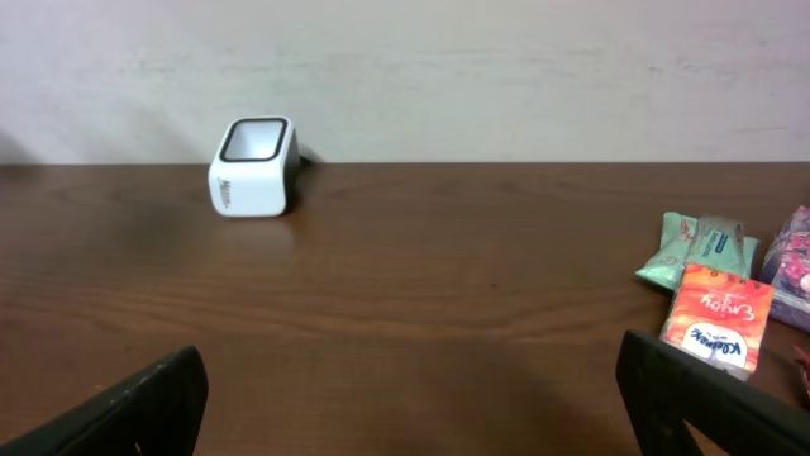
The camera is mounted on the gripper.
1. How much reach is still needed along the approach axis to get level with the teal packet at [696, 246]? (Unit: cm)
about 23.6 centimetres
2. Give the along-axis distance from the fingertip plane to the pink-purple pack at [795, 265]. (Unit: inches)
about 7.7 inches
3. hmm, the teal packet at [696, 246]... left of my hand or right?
right
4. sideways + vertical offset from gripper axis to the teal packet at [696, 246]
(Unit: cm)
24.8 centimetres to the right, then 8.7 centimetres down
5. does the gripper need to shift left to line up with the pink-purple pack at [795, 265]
no
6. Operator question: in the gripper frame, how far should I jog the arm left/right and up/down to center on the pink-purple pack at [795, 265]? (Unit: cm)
29.3 centimetres to the right, then 8.1 centimetres down
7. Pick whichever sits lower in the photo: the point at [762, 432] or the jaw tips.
the point at [762, 432]
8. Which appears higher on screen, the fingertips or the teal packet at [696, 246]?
the teal packet at [696, 246]
